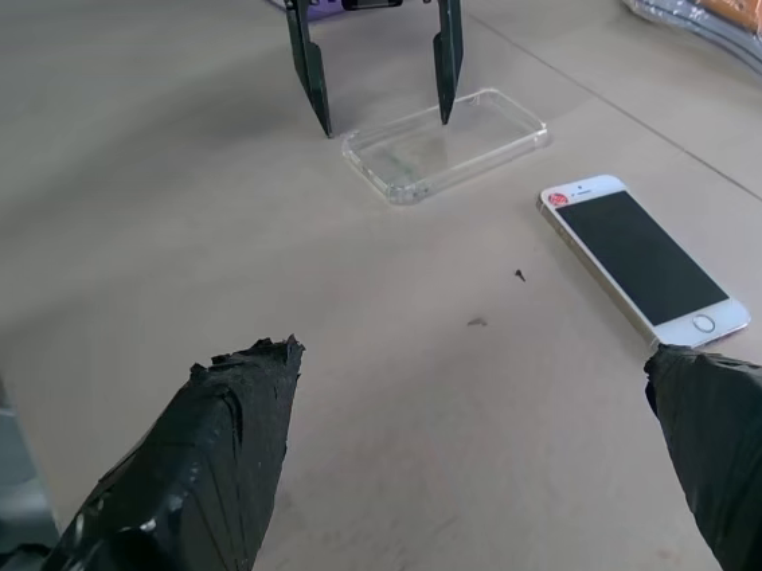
the white smartphone z-depth = 26.9 centimeters.
the white smartphone end-to-end length = 12.2 centimeters.
